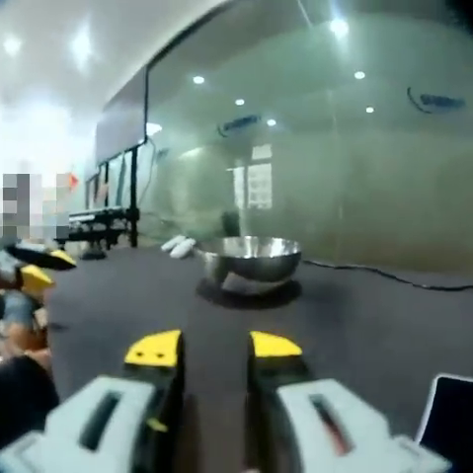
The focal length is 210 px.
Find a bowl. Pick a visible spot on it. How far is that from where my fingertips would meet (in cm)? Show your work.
Where the fingertips would meet: at (234, 323), depth ~ 12.8 cm
Bowl: at (251, 259), depth ~ 28.2 cm
Ahead = object depth - fingertip depth = 28.2 - 12.8 = 15.4 cm
Right of the fingertips ~ 3.6 cm
Down from the fingertips ~ -2.7 cm
Total distance = sqrt(ahead**2 + right**2 + down**2) = sqrt(15.4**2 + 3.6**2 + (-2.7)**2) = 16.0 cm
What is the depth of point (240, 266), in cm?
28.9
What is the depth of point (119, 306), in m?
0.309
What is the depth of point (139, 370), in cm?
6.3
